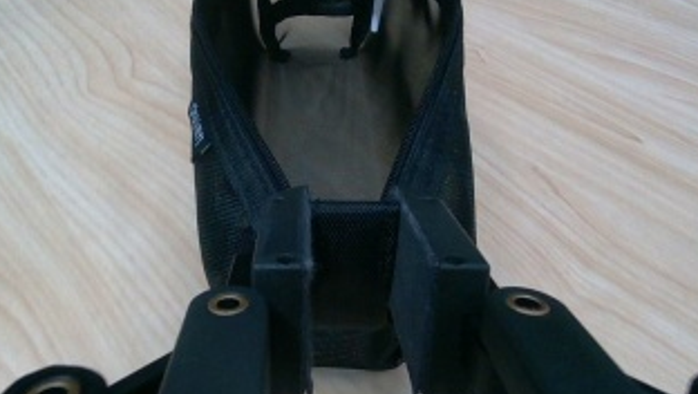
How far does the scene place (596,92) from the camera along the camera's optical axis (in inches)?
11.12

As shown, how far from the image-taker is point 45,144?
22.6 centimetres

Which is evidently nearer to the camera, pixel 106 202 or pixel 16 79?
pixel 106 202

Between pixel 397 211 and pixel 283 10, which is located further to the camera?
pixel 283 10

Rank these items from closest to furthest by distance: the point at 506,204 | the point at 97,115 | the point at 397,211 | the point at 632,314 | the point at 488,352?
the point at 488,352
the point at 397,211
the point at 632,314
the point at 506,204
the point at 97,115

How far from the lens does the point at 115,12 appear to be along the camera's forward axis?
31.3 cm

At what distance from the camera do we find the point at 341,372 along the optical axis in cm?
16.3

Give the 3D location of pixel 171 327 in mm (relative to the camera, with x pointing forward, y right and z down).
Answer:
(169, -64, 47)

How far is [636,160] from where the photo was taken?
0.813 feet

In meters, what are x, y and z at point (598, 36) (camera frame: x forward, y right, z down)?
(0.323, 0.155, -0.100)

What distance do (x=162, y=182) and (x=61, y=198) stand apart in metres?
0.04

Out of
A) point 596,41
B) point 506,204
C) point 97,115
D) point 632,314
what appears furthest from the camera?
point 596,41

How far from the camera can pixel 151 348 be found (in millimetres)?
163

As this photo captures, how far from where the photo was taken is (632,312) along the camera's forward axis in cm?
19.0

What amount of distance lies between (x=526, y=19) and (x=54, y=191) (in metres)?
0.30

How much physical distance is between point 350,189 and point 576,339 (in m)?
0.15

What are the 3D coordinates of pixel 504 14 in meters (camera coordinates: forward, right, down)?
(0.336, 0.102, -0.121)

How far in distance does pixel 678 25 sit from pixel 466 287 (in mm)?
349

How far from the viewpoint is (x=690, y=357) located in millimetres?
180

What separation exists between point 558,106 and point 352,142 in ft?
0.39

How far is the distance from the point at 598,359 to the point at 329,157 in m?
0.17

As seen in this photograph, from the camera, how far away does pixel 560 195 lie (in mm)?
227

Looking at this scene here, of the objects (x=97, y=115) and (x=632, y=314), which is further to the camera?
(x=97, y=115)
